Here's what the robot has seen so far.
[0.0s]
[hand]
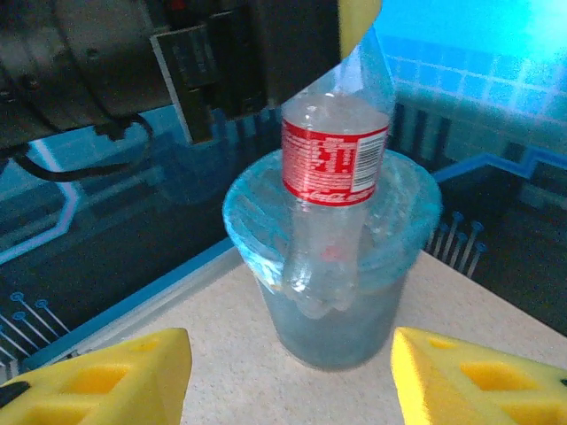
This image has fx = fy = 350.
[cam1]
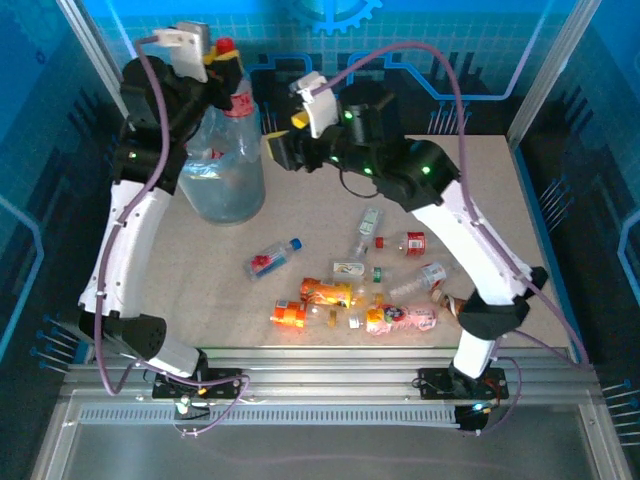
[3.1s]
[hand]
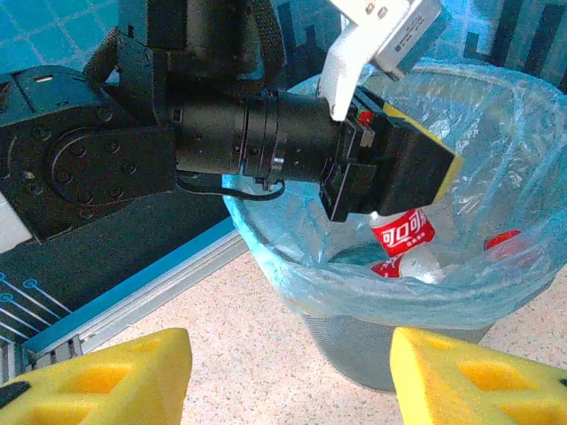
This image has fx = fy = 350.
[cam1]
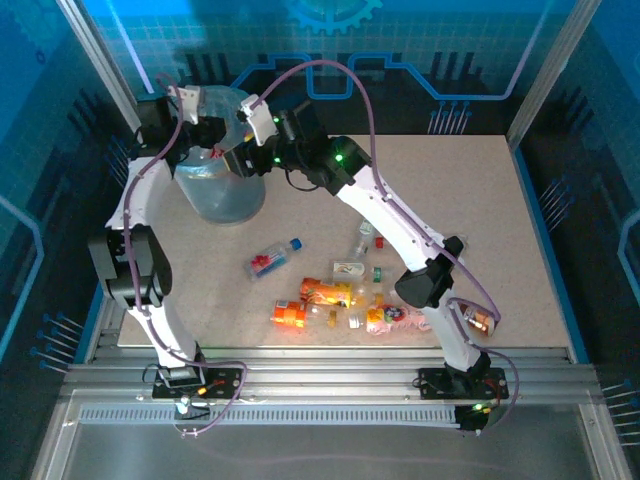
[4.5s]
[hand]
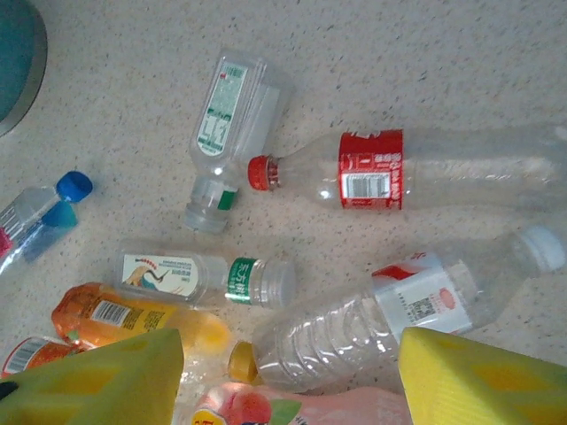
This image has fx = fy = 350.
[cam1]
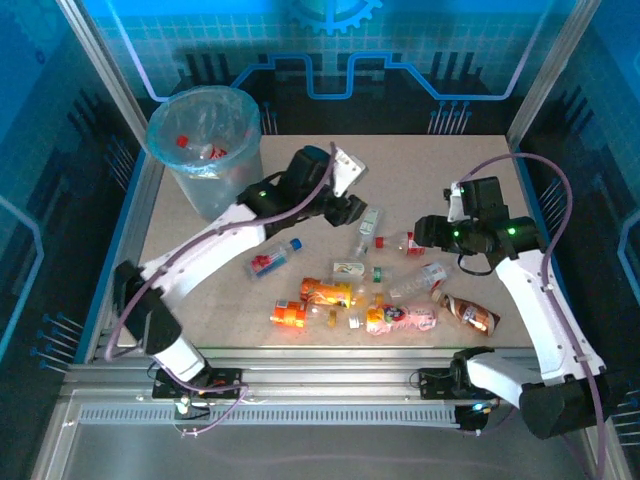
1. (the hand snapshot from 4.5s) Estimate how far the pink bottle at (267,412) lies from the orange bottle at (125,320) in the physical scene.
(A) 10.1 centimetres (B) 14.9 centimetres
B
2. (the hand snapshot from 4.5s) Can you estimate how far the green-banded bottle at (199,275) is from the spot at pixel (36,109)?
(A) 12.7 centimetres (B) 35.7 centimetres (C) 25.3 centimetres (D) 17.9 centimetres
B
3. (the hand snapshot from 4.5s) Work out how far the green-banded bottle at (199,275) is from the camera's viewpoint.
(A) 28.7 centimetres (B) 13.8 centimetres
A
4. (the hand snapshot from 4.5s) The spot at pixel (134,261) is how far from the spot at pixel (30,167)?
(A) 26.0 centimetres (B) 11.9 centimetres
A
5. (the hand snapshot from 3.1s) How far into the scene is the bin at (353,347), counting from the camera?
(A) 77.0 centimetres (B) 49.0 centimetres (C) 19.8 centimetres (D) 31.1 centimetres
D
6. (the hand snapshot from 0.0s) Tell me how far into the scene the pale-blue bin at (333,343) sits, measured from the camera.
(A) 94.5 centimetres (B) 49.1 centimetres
B
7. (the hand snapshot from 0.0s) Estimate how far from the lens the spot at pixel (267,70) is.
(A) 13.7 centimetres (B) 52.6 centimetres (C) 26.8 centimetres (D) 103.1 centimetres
A
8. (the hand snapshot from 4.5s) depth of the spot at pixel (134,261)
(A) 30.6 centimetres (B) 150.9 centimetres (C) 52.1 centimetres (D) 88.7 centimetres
A
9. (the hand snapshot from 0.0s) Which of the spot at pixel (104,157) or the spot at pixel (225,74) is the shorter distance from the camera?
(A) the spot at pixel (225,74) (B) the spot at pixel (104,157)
A
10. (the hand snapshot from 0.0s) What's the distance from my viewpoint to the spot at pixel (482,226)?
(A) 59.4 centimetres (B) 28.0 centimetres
A
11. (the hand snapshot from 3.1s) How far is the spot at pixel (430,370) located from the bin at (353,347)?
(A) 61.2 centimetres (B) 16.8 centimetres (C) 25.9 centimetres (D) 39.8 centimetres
C
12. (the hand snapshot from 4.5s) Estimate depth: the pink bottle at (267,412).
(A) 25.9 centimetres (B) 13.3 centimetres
A
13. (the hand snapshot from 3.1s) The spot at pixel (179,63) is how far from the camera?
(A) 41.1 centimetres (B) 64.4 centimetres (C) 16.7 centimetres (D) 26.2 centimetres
C
